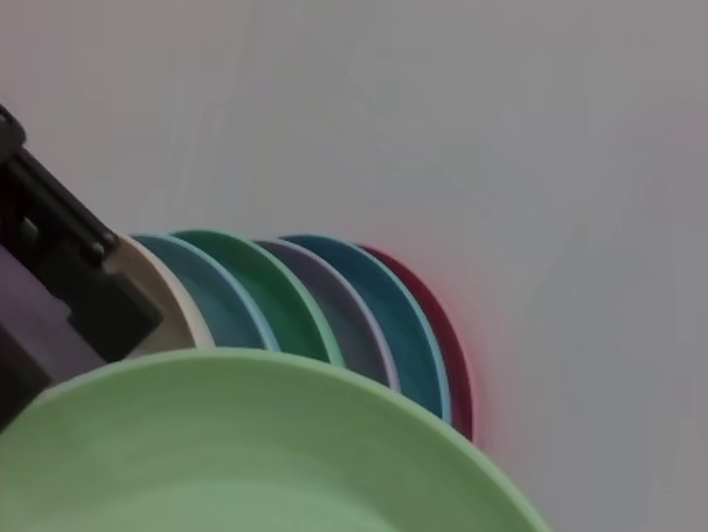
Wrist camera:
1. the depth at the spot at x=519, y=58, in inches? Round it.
Looks like 20 in.
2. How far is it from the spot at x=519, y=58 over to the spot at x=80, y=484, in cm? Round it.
Estimated: 31 cm.
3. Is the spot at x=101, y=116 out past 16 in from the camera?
yep
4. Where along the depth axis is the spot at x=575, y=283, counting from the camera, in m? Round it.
It's roughly 0.49 m from the lens.
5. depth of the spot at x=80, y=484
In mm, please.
Roughly 298 mm.
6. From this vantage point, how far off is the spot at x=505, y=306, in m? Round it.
Roughly 0.51 m from the viewpoint.
